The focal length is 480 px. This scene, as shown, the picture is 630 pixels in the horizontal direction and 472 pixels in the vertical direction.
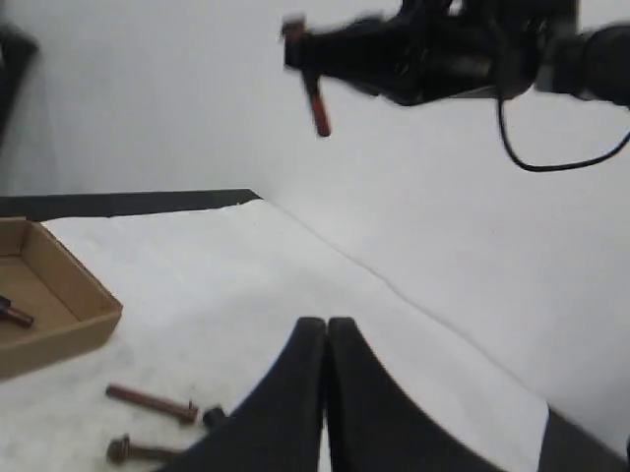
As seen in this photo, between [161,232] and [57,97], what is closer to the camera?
[161,232]

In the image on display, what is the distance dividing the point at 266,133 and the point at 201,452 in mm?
890

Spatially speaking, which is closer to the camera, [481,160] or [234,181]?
[481,160]

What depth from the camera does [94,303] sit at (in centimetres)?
43.4

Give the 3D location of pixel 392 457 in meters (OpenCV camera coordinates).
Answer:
(0.010, 0.031, 0.063)

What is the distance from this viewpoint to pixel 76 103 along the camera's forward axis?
3.903 ft

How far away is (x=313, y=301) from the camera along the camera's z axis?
0.68 metres

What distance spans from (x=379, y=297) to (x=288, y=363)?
71.7 cm

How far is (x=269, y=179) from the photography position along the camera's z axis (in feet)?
3.09

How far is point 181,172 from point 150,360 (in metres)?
0.67

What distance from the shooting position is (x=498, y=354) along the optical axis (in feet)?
2.51

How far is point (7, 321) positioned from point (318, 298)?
0.39 m

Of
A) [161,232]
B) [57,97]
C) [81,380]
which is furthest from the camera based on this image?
[57,97]

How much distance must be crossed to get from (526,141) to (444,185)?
13.7cm

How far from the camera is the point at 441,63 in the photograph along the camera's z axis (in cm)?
28.8

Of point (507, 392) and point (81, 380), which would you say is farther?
point (507, 392)

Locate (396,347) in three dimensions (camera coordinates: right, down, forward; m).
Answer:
(0.110, 0.182, 0.665)

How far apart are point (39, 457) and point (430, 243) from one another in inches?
24.17

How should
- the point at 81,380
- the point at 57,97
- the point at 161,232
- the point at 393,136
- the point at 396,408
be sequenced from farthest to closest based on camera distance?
the point at 57,97, the point at 393,136, the point at 161,232, the point at 81,380, the point at 396,408

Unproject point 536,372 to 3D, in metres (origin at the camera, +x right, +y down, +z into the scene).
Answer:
(0.333, 0.237, 0.739)

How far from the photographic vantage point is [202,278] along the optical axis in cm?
60.1

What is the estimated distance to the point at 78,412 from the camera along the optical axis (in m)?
0.36

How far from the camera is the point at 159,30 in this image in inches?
40.56
